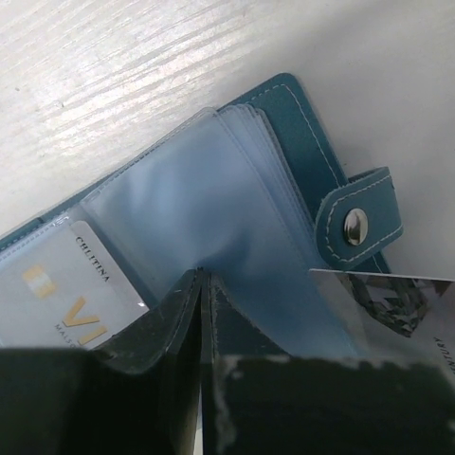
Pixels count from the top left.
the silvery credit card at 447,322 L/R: right
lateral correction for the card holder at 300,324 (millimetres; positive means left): -34
